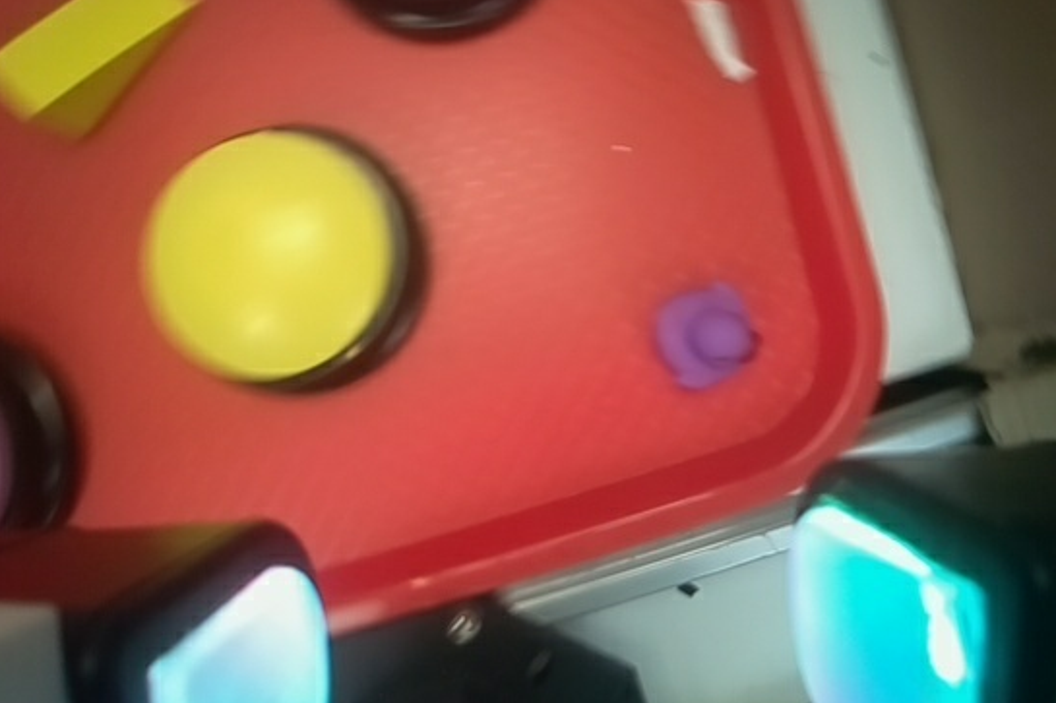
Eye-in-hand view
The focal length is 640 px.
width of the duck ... 0.03 metres
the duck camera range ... 0.20 metres
